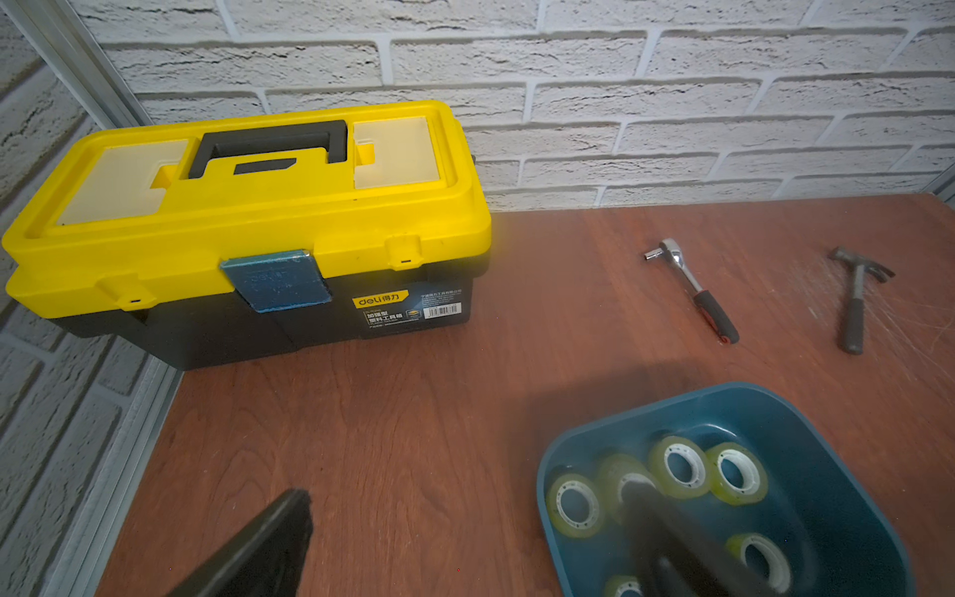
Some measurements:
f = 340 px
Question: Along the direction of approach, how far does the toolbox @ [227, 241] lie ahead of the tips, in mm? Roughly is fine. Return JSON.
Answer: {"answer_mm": 181}

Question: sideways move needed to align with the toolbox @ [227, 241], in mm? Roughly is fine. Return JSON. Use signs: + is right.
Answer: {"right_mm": -182}

